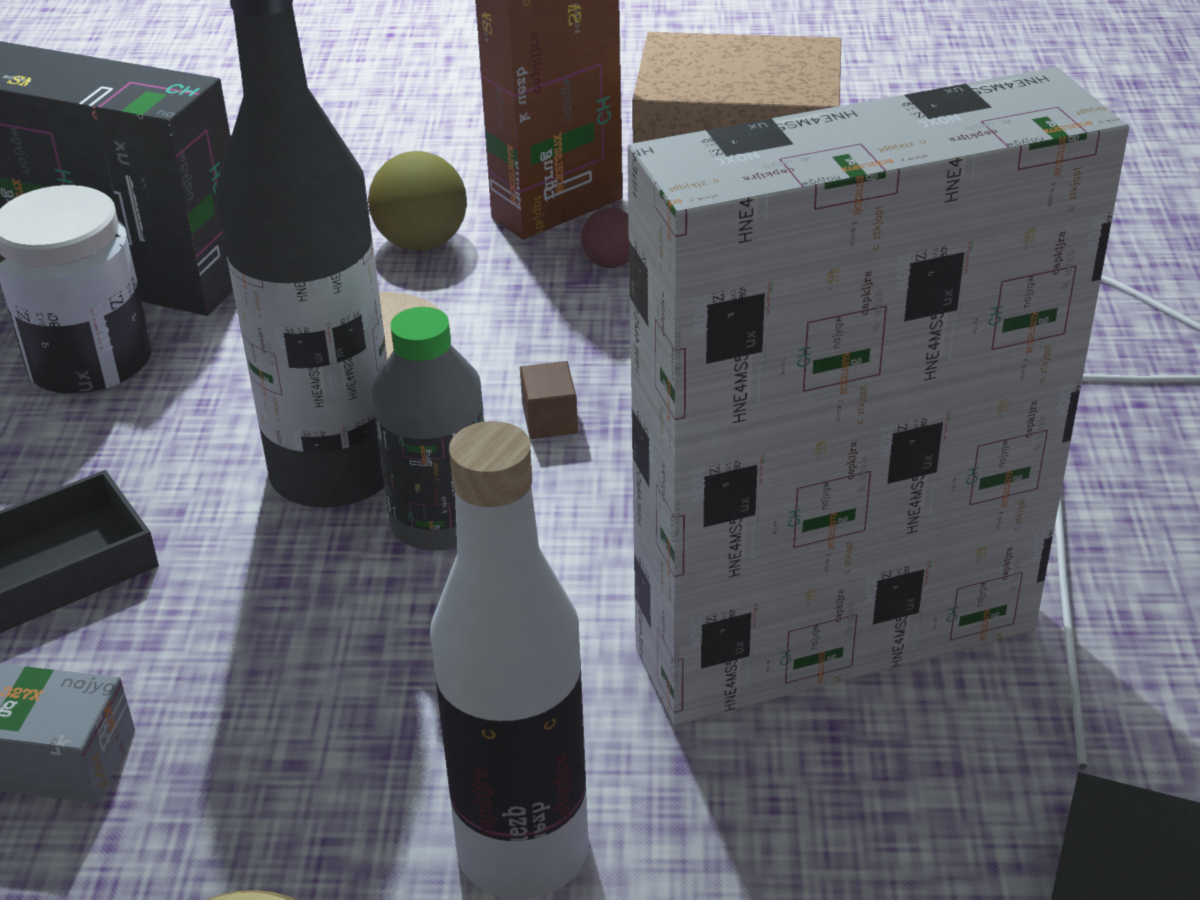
Tell me the distance between the camera and the box at (857,379). (Unit: centimetres)
73.6 centimetres
Looking at this photo, what's the depth of the spot at pixel (222,332)? (Unit: centimetres)
110.7 centimetres
how much further back is the spot at pixel (44,44) compared to the spot at pixel (906,382)
(Unit: centimetres)
70.0 centimetres
Which of the block at (549,399) and the bottle at (508,680) is the camera farther from?
The block
Tell me how far into the scene the spot at pixel (286,228) sits, measured from the camera. (Unit: centimetres)
85.5 centimetres
In terms of distance from the camera, does the spot at pixel (375,483) exceed the spot at pixel (448,659)? Reply YES or NO.
YES
Please give distance of the box at (857,379) from the block at (549,399). (Unit: centimetres)
29.5 centimetres
Give the depth of the spot at pixel (529,468) relative to the camera. (Unit: centimetres)
63.8 centimetres
